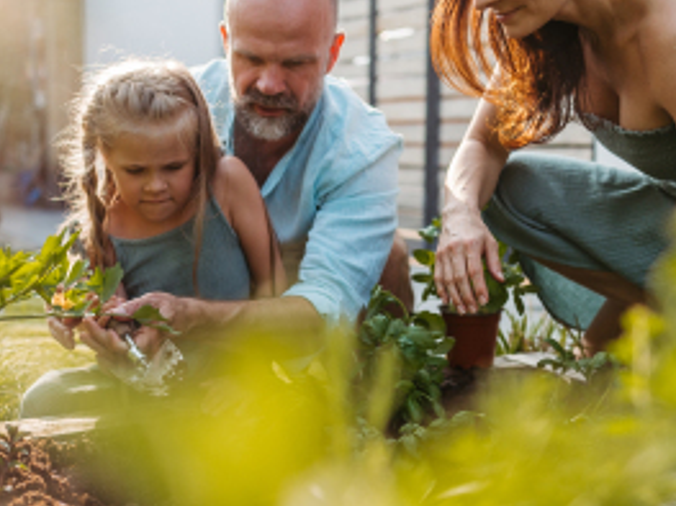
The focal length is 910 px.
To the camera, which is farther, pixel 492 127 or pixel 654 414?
pixel 492 127

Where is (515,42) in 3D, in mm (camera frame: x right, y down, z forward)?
(481, -585, 2630)

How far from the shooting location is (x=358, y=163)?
2.62 metres

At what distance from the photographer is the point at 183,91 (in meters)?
2.53

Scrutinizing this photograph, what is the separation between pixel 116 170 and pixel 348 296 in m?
0.73

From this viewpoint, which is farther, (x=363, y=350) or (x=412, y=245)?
(x=412, y=245)

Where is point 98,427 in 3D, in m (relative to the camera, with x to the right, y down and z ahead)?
(-0.43, 0.31, 1.58)

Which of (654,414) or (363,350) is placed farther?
(363,350)

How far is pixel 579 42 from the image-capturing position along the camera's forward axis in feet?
8.61

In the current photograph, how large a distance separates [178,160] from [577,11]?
108cm

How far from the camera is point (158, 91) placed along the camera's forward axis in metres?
2.46

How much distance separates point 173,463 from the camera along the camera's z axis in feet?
4.78

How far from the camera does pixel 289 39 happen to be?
2.69 m

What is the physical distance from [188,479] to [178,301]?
60cm

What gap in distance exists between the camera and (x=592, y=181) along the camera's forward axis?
114 inches

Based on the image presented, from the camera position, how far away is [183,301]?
1970mm

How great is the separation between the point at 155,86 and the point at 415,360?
41.5 inches

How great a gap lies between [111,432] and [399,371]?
2.19 feet

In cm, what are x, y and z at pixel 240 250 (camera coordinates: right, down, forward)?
(-28, -1, 255)

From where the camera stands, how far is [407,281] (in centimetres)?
309

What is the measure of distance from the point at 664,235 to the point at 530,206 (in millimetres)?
385

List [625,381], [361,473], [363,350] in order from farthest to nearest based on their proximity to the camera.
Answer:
[363,350] → [361,473] → [625,381]

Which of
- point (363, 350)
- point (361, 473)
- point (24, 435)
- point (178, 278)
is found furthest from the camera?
point (178, 278)
